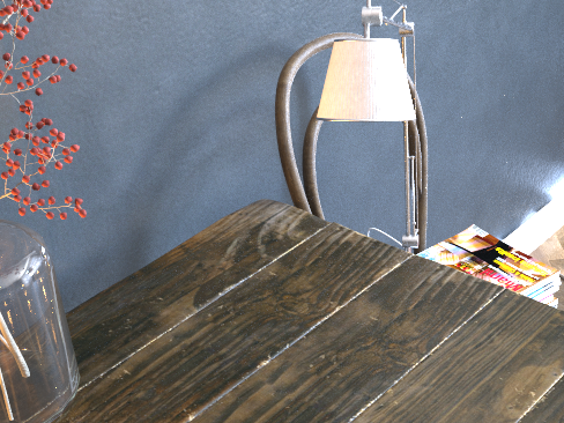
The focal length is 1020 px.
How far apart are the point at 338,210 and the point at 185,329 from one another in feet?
2.55

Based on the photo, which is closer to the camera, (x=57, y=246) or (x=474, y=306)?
(x=474, y=306)

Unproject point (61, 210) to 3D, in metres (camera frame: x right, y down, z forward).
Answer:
(-0.34, 0.00, 1.60)

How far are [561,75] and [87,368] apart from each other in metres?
1.77

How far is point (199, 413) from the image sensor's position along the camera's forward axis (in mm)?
1276

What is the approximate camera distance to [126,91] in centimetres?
163

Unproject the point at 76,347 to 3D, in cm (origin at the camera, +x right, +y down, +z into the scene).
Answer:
(-28, 19, 141)

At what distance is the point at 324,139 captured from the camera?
80.2 inches

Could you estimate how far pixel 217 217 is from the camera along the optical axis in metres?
1.87

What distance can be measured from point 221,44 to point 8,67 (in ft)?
2.23

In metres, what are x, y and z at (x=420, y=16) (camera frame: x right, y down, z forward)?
(0.29, -0.41, 2.16)

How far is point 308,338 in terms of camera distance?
54.5 inches

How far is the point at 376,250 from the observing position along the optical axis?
1559 millimetres

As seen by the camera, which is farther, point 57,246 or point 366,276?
point 57,246

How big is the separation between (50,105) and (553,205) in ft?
5.72

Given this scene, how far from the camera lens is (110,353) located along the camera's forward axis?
140 centimetres

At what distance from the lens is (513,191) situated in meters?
2.71

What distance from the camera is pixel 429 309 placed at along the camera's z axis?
142 centimetres

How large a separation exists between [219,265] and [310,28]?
1.85 feet

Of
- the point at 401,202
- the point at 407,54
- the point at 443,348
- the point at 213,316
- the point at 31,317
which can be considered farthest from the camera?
the point at 401,202

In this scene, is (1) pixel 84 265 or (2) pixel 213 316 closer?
(2) pixel 213 316

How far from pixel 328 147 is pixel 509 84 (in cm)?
69

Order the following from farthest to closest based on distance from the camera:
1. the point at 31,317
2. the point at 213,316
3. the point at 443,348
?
1. the point at 213,316
2. the point at 443,348
3. the point at 31,317
